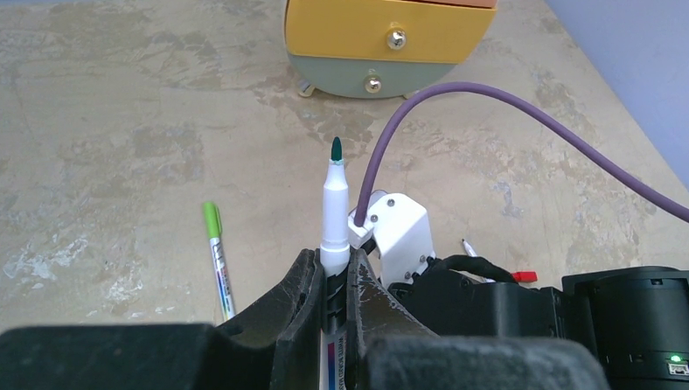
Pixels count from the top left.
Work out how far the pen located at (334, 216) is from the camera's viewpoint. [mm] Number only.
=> 119
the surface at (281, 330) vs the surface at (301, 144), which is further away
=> surface at (301, 144)
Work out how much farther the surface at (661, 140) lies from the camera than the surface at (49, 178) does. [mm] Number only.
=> 251
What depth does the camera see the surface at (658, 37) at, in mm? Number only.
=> 615
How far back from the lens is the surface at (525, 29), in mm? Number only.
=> 689
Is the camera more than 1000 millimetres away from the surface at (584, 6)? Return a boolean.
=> false
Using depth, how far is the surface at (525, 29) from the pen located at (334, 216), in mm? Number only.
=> 738
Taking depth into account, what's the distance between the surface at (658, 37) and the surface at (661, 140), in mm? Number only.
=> 177
